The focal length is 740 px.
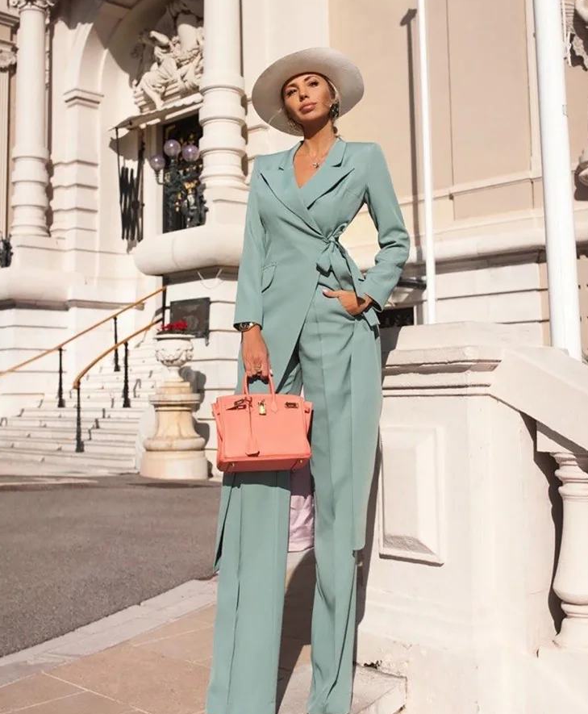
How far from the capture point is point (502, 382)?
2606mm

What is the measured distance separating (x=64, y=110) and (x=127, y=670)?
50.7 ft

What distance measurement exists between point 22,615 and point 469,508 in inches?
97.8

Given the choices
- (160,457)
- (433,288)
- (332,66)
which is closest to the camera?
(332,66)

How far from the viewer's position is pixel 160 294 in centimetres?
1449

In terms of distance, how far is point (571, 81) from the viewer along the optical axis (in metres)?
9.26

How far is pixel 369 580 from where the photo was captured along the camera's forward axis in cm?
286

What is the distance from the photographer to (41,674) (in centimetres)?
303

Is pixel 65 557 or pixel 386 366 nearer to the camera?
pixel 386 366

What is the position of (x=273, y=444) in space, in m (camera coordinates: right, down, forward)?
(-0.06, 0.26, 2.25)

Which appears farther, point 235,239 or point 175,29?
point 175,29

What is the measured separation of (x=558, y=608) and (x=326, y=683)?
3.12 ft

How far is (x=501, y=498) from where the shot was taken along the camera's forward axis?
102 inches

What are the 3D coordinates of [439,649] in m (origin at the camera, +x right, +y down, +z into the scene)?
(0.51, 1.01, 2.58)

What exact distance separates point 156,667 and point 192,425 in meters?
6.57

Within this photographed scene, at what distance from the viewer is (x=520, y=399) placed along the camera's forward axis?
259cm

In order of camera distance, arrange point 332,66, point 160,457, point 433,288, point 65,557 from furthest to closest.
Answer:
1. point 160,457
2. point 433,288
3. point 65,557
4. point 332,66

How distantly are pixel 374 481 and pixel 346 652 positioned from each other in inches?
25.3

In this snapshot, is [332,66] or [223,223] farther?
[223,223]

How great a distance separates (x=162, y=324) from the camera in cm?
1053

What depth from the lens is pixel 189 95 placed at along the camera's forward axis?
1521cm

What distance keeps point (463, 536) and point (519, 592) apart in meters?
0.31

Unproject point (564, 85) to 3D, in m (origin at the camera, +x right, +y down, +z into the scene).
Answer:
(1.45, -1.46, 3.97)
